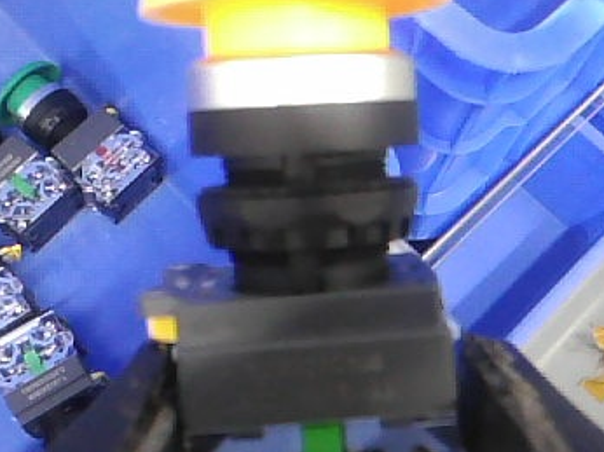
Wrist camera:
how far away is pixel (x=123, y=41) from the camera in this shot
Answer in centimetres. 34.2
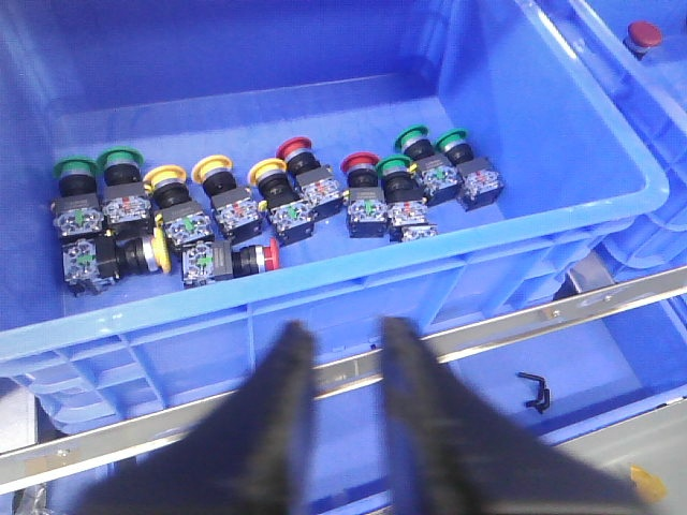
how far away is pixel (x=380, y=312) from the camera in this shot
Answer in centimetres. 36.9
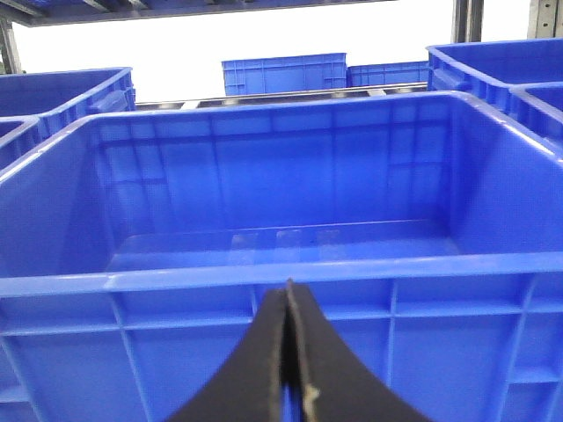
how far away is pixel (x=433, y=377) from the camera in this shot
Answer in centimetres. 23.5
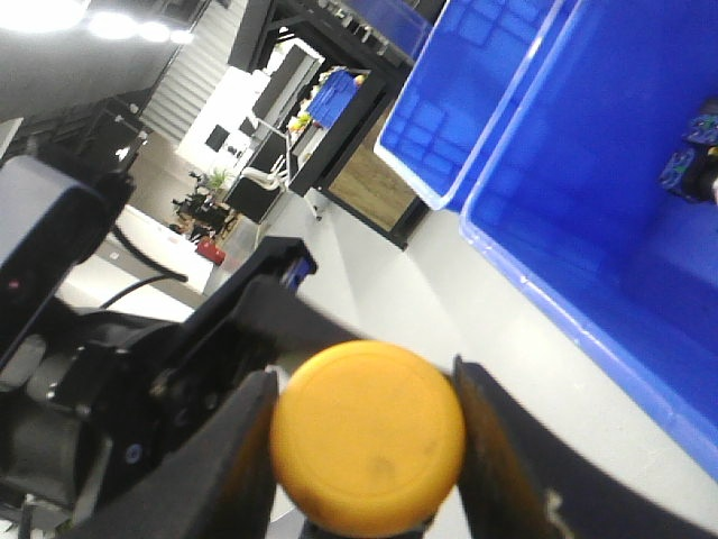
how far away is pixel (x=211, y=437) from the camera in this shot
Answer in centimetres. 8.7
